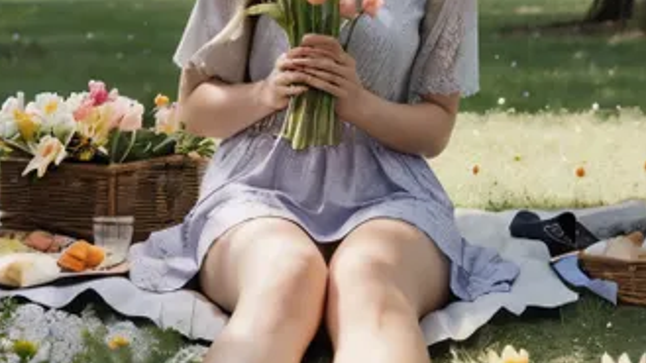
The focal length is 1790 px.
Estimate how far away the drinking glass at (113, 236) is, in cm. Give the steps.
Edges: (113, 216), (113, 262)
True span ~ 14.9 cm
Span in the image = 262 - 216 = 46 px
Depth = focal length * true span / span in the image = 1790 * 14.9 / 46 = 579.8 cm
